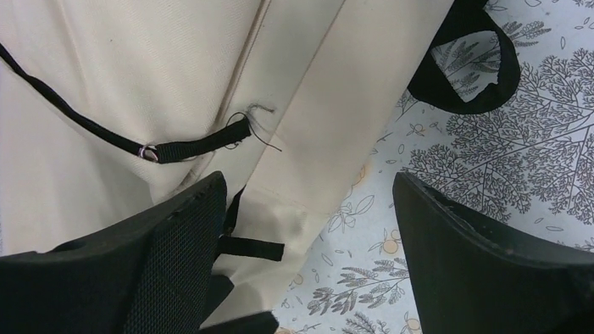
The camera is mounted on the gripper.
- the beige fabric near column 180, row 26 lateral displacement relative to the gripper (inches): left 2.4
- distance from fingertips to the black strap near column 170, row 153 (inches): 3.0
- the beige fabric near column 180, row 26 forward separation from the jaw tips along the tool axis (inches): 2.7
